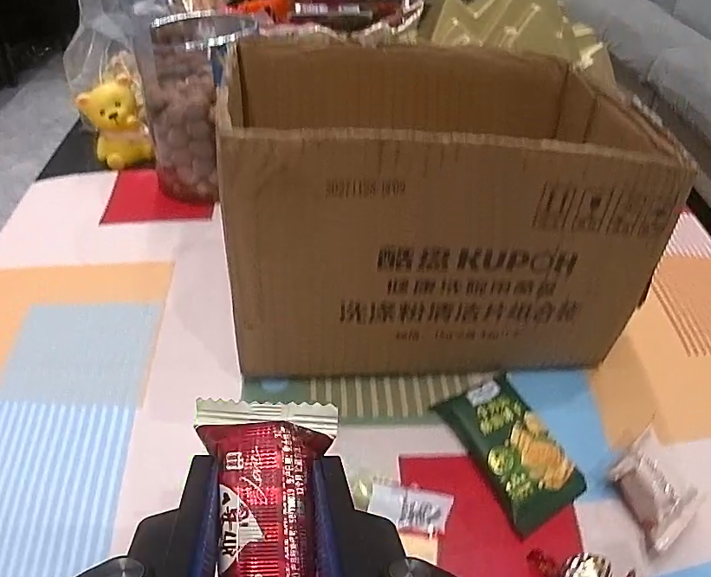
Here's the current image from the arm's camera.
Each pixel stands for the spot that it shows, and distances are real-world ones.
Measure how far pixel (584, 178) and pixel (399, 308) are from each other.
11.1 cm

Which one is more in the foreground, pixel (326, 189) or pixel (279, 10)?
Pixel (326, 189)

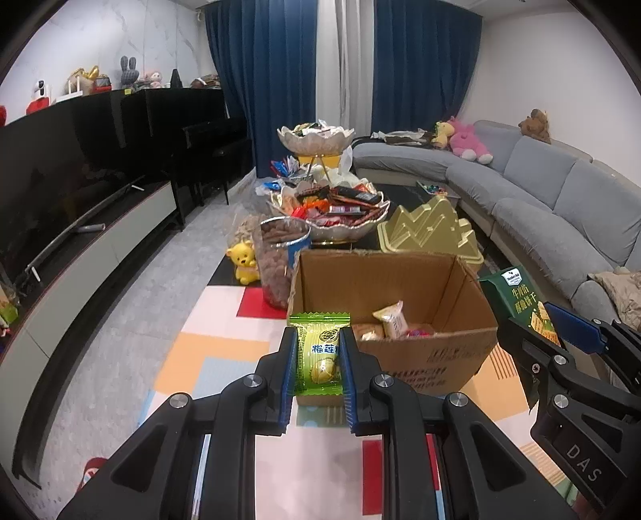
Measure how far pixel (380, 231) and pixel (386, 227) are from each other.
1.3 cm

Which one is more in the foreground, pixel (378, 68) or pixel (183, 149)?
Pixel (183, 149)

